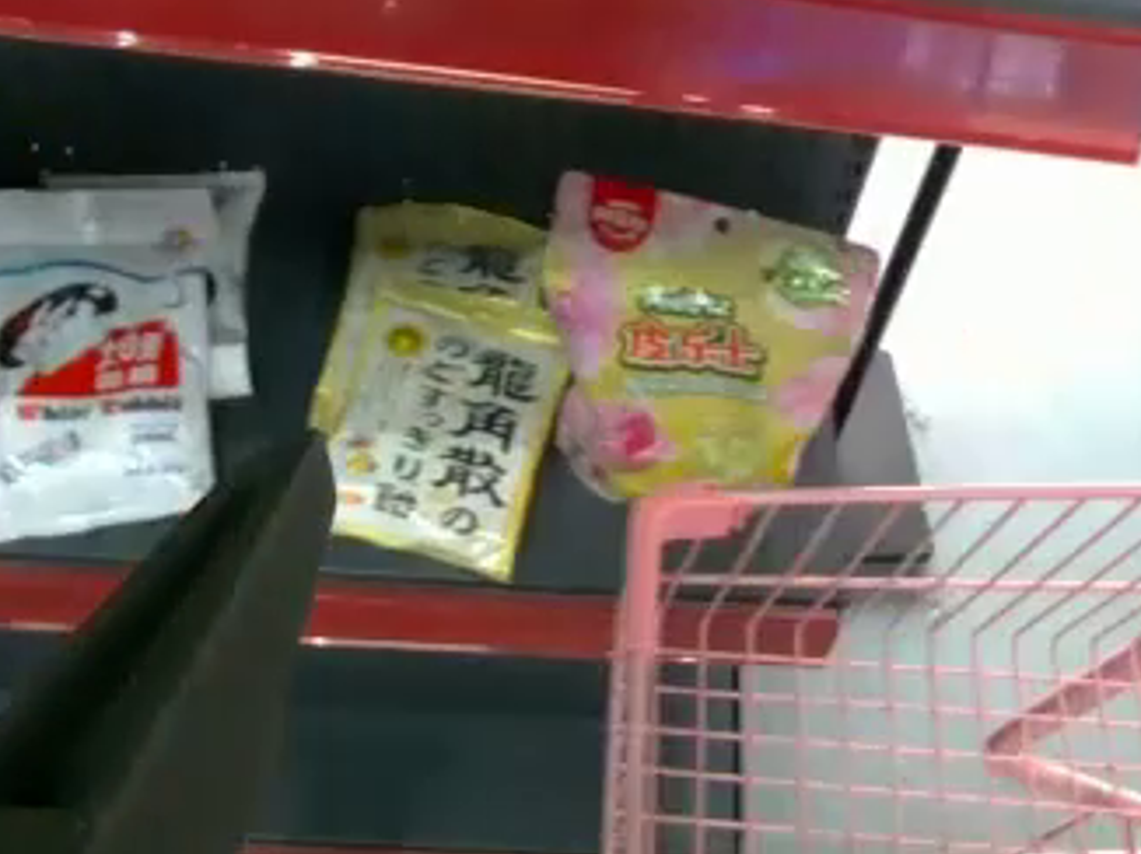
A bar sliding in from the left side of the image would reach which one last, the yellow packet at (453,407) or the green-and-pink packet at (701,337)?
the green-and-pink packet

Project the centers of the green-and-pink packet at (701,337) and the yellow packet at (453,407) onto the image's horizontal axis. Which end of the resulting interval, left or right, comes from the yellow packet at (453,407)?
left

